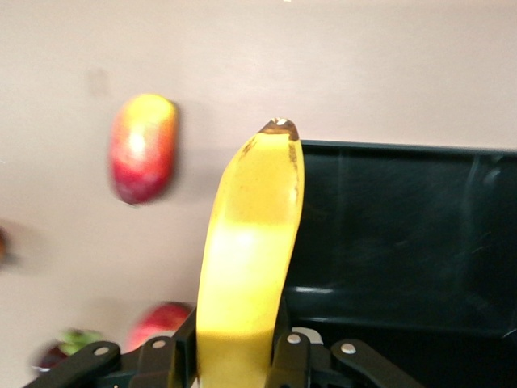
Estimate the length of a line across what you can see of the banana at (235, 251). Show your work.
Physical span ~ 3.4 cm
Opposite edges: (205, 245), (289, 262)
Span in pixels = sqrt((289 - 205)**2 + (262 - 245)**2) = 86 px
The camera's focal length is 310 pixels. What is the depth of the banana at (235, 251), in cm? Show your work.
Depth = focal length * physical span / span in pixels = 310 * 3.4 / 86 = 12.3 cm
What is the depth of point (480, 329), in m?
0.385
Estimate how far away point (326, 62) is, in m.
0.330
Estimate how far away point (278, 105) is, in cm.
34.4
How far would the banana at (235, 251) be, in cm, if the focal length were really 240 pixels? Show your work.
Depth = focal length * physical span / span in pixels = 240 * 3.4 / 86 = 9.5 cm
